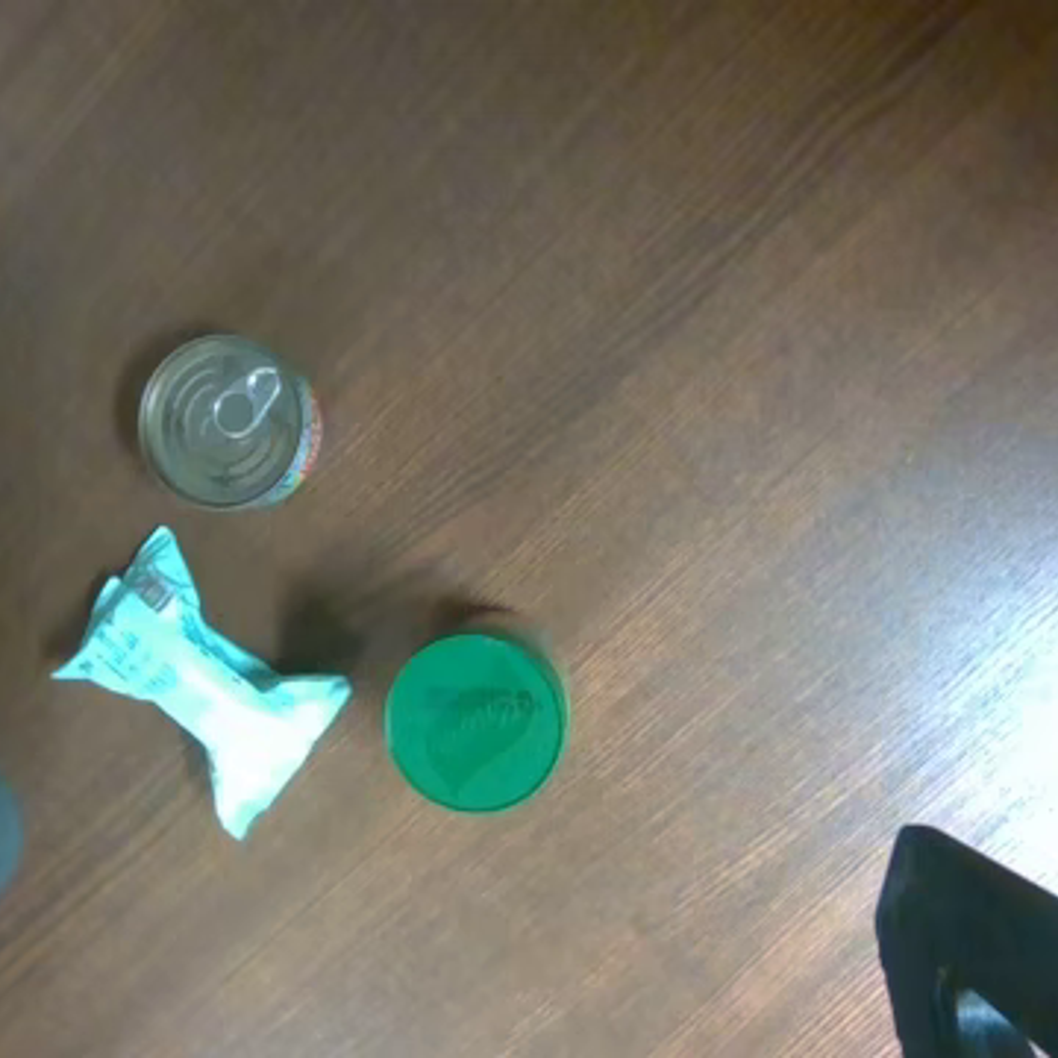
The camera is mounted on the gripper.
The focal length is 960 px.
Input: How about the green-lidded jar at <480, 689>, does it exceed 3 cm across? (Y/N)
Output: Y.
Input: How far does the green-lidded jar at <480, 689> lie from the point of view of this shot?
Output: 34.6 cm.
